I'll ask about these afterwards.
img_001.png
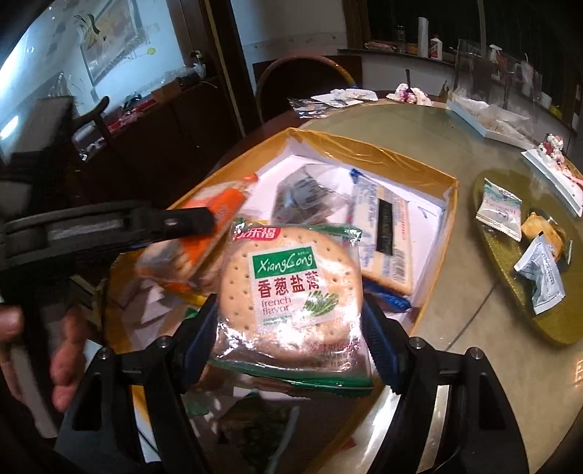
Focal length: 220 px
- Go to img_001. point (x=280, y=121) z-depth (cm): 47.2
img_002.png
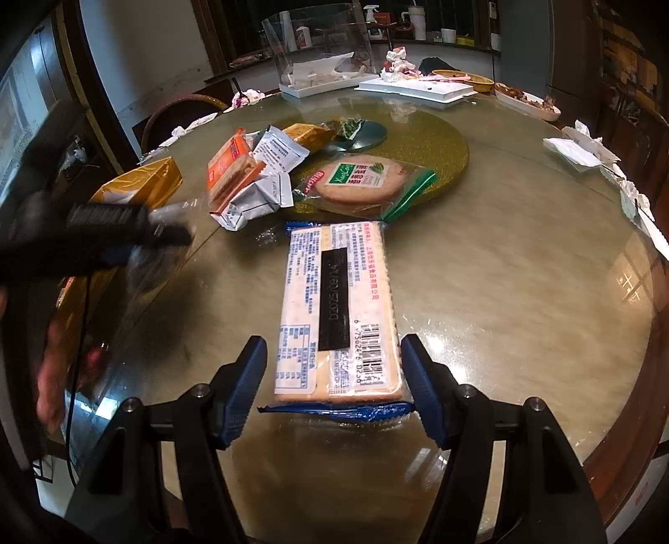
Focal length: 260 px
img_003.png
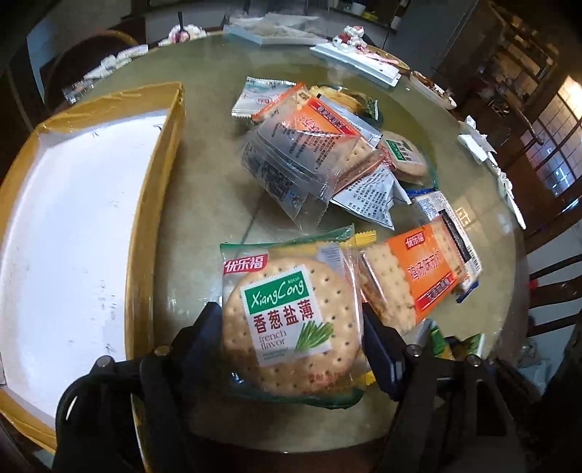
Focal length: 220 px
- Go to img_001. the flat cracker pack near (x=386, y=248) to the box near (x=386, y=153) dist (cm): 12.9
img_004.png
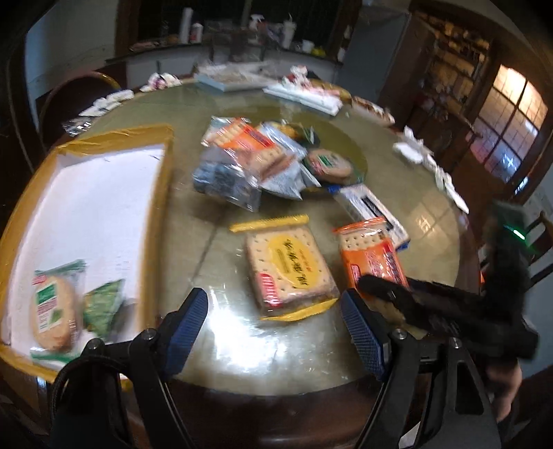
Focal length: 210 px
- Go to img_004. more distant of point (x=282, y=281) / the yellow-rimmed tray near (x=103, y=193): yellow-rimmed tray near (x=103, y=193)
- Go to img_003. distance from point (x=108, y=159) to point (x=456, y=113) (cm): 84.3
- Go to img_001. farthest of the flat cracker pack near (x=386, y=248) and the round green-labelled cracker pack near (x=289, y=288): flat cracker pack
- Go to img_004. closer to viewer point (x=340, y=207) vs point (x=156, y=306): point (x=156, y=306)
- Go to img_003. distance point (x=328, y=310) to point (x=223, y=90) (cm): 31.1
